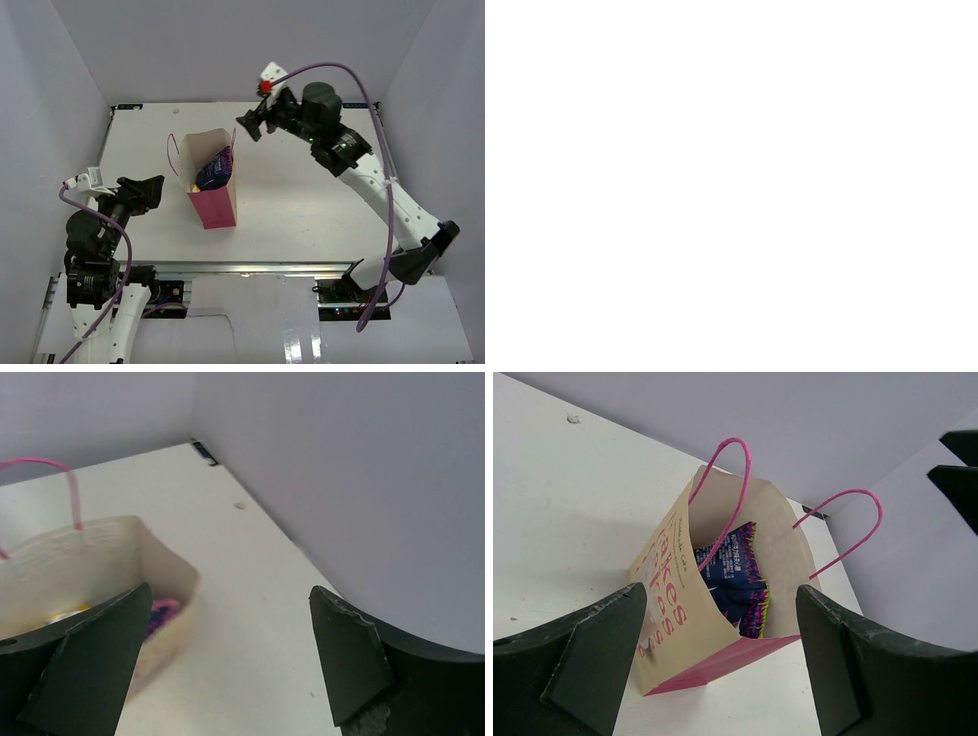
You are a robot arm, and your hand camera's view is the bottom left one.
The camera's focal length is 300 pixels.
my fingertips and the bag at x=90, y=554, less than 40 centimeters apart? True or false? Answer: true
